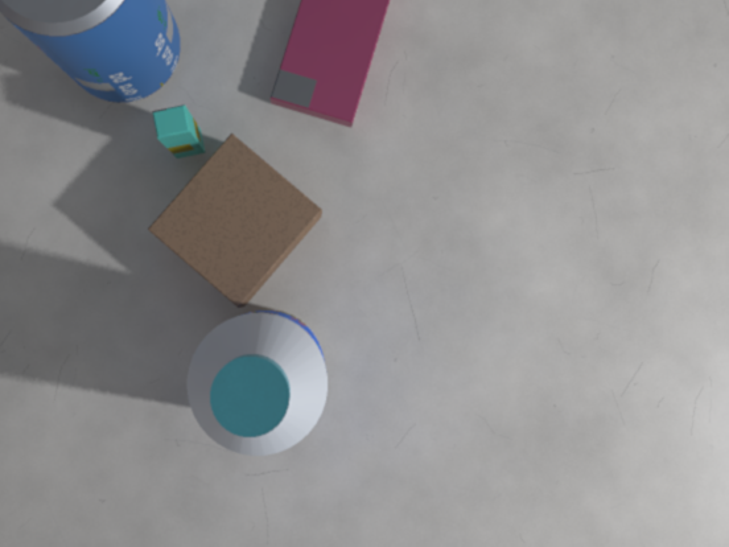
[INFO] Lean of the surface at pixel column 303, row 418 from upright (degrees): 32°
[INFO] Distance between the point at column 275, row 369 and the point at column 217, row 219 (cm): 12.6 centimeters
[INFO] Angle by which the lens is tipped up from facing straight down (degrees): 4°
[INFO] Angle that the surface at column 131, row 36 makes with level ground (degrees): 90°
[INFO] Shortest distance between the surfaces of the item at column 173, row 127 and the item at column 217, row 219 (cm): 1.2 centimeters
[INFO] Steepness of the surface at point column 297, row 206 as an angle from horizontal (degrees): 0°
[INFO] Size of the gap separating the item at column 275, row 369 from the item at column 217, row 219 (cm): 0.4 centimeters
